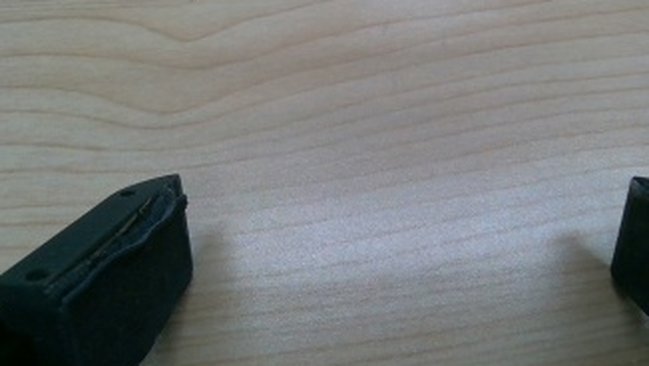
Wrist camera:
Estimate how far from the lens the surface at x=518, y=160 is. around 12.5 centimetres
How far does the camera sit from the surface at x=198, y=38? around 15.6 centimetres
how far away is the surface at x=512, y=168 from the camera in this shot around 12.4 centimetres
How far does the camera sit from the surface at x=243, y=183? around 12.9 centimetres
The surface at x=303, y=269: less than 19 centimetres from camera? yep
